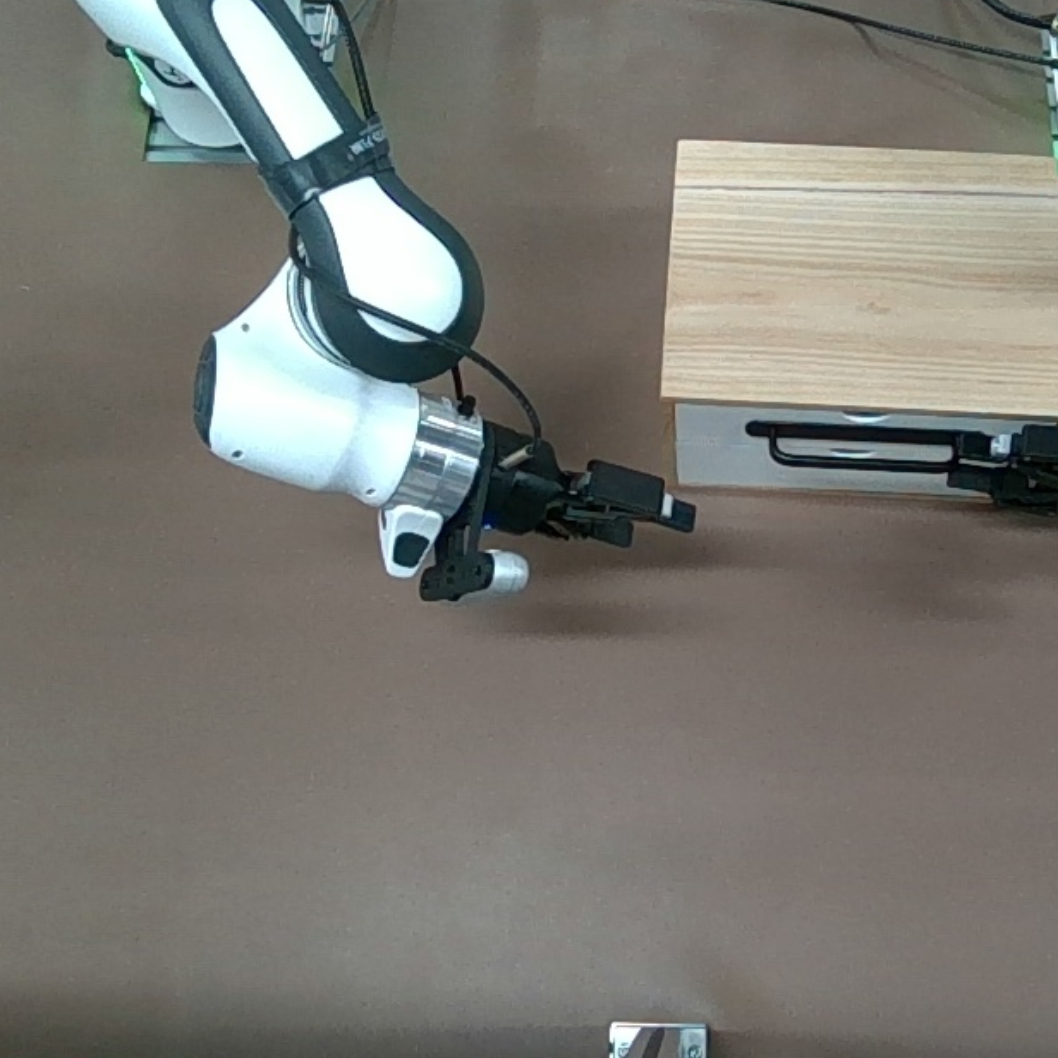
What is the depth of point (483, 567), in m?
0.745
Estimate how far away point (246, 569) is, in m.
1.109
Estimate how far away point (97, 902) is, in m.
1.005
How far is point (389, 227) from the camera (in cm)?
63.3
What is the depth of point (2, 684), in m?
1.072
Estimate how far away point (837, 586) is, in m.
1.103
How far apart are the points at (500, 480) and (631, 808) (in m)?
0.391
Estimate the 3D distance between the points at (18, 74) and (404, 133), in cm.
46.4
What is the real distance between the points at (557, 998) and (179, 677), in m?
0.471
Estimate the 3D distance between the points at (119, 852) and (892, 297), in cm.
85.3
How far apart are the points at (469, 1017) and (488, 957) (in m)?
0.051
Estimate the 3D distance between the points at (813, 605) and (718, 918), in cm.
30.6
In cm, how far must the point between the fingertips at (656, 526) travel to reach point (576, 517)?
9.1
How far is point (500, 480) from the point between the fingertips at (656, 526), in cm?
16.0
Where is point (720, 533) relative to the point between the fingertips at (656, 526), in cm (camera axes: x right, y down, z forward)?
6.0, 0.4, 22.4
